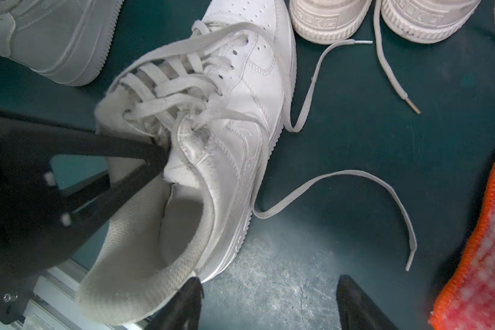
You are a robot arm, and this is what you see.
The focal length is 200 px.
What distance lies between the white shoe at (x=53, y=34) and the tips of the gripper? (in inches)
12.5
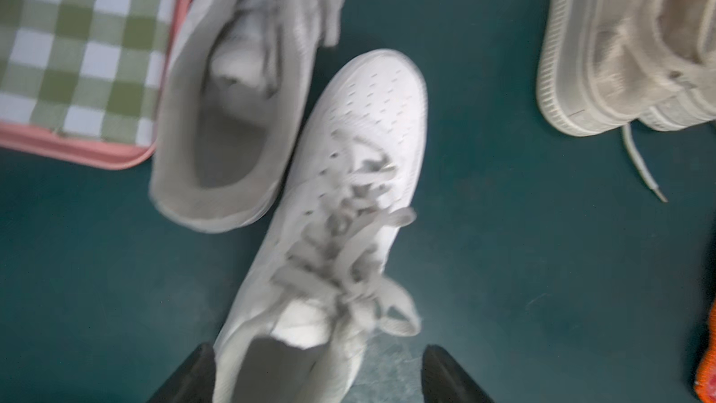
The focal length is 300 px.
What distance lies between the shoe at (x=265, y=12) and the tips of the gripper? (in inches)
6.7
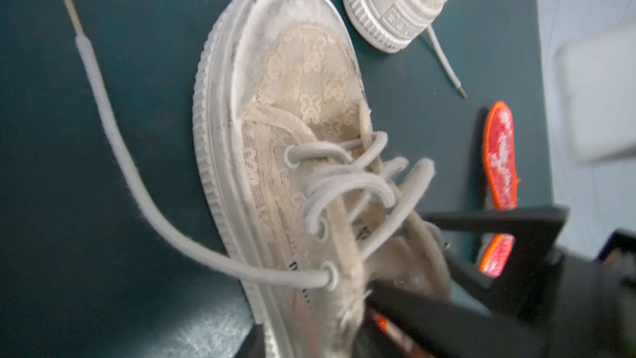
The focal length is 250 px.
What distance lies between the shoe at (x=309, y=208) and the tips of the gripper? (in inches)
2.0
